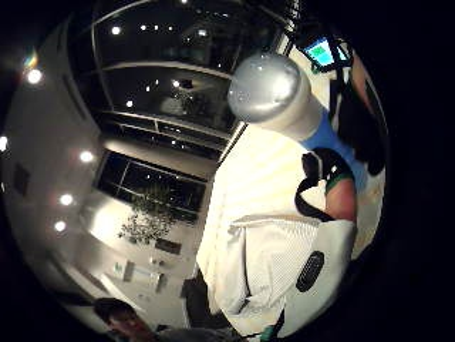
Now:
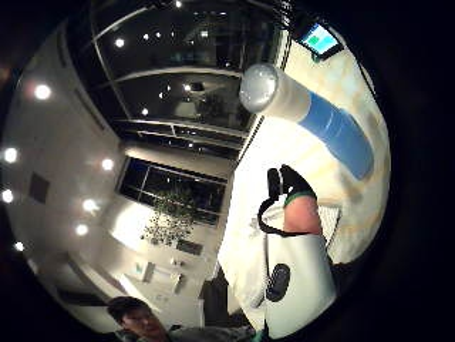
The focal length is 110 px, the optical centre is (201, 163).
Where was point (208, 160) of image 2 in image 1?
[189, 158]
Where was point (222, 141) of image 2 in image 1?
[205, 141]
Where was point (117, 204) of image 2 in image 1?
[94, 200]
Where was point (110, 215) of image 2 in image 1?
[87, 212]
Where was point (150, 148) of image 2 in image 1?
[130, 143]
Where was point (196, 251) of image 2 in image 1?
[175, 250]
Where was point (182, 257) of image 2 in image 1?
[161, 256]
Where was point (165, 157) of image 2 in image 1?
[146, 153]
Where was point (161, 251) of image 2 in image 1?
[140, 250]
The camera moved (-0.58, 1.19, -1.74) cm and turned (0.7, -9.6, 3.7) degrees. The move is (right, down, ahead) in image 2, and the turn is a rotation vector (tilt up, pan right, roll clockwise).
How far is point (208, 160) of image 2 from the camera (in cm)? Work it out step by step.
Match in image 1: (189, 158)
Lens distortion: small
With the camera's turn undone = (189, 158) rotated by (-0.7, 9.6, -3.7) degrees = (207, 160)
Shift in x = 207 - 208 = -1 px, too small to triangulate
Depth by eye: about 266.7 cm
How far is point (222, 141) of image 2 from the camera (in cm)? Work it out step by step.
Match in image 1: (205, 141)
Lens distortion: small
With the camera's turn undone = (205, 141) rotated by (-0.7, 9.6, -3.7) degrees = (222, 141)
Shift in x = 222 - 222 = 0 px, too small to triangulate
Depth by eye: about 268.3 cm
